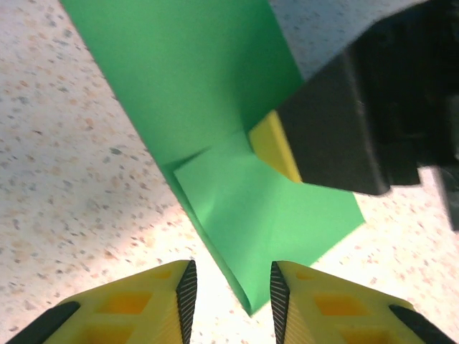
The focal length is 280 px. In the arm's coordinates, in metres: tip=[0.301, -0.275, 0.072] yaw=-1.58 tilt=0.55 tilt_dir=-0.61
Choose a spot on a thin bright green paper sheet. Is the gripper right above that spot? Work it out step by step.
Thin bright green paper sheet: pixel (196, 69)
Going straight down, the gripper lands at: (197, 231)
Gap right in the picture ≈ -0.001 m
Gap up in the picture ≈ 0.086 m
Picture right, in the arm's axes = (cos(yaw), sin(yaw)) = (cos(-1.58), sin(-1.58)) = (-0.009, -1.000)
Picture up, in the arm's axes = (-sin(yaw), cos(yaw)) = (1.000, -0.009)
Move = gap right × picture right + gap up × picture up = -0.001 × (-0.009, -1.000) + 0.086 × (1.000, -0.009) = (0.086, 0.000) m
New position = tip + move = (0.301, -0.275) + (0.086, 0.000) = (0.387, -0.275) m
Length of the move = √(0.086² + 0.000²) = 0.086 m
Lined up (within 0.02 m)? 0.086 ≥ 0.02, so no
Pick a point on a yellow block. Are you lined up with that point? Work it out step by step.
Yellow block: pixel (268, 140)
Going straight down, the gripper lands at: (197, 231)
Gap right in the picture ≈ 0.028 m
Gap up in the picture ≈ 0.047 m
Picture right, in the arm's axes = (cos(yaw), sin(yaw)) = (cos(-1.58), sin(-1.58)) = (-0.009, -1.000)
Picture up, in the arm's axes = (-sin(yaw), cos(yaw)) = (1.000, -0.009)
Move = gap right × picture right + gap up × picture up = 0.028 × (-0.009, -1.000) + 0.047 × (1.000, -0.009) = (0.047, -0.028) m
New position = tip + move = (0.301, -0.275) + (0.047, -0.028) = (0.348, -0.303) m
Length of the move = √(0.047² + (-0.028)²) = 0.055 m
Lined up (within 0.02 m)? 0.055 ≥ 0.02, so no
